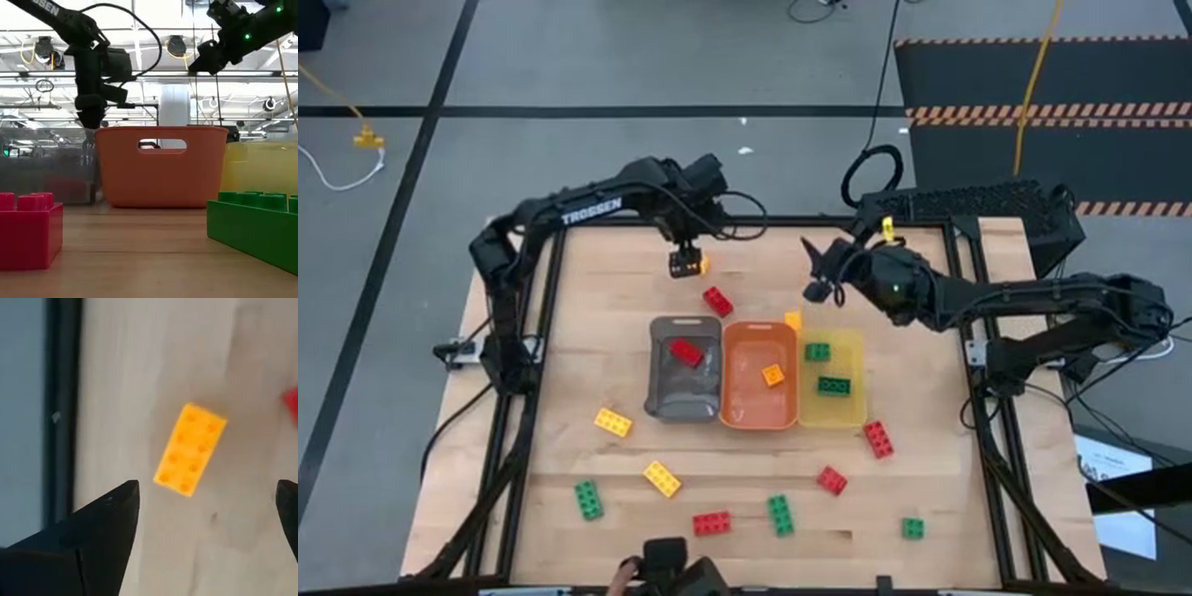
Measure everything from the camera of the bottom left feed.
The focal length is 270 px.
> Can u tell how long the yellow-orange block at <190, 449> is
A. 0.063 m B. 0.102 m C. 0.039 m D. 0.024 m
A
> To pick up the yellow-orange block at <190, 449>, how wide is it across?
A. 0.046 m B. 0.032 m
B
